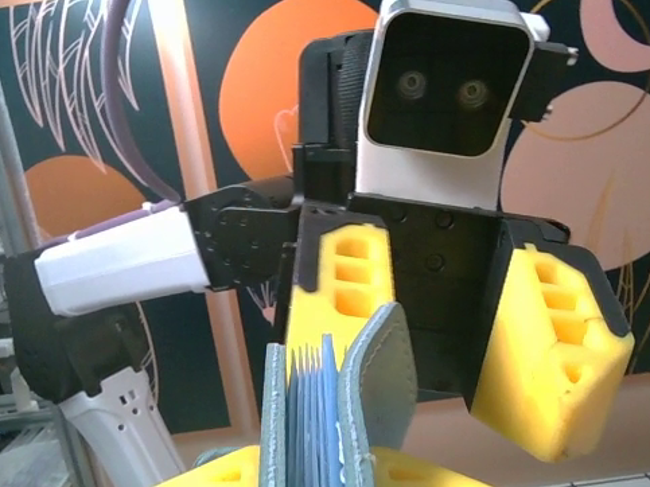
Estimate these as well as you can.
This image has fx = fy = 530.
Prompt: What depth would a depth sensor at the camera report for the surface at <452, 440>? Report lengths in cm. Number only.
Response: 77

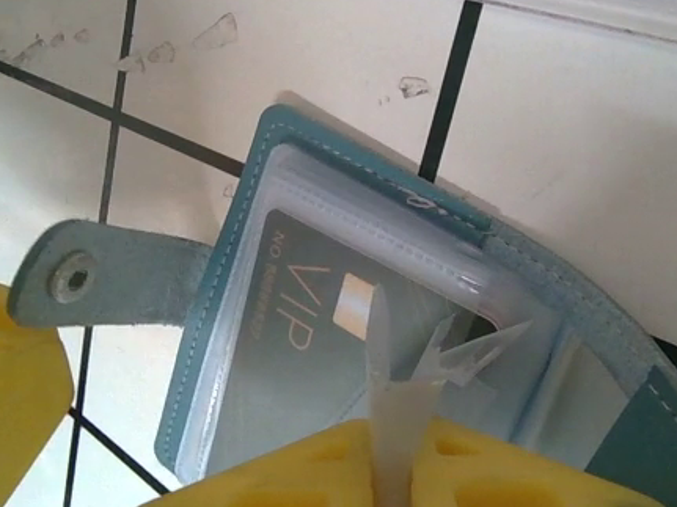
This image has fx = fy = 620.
Prompt: What depth would a depth sensor at the camera report for the surface at <360, 55>? Report lengths in cm. Number only.
Response: 13

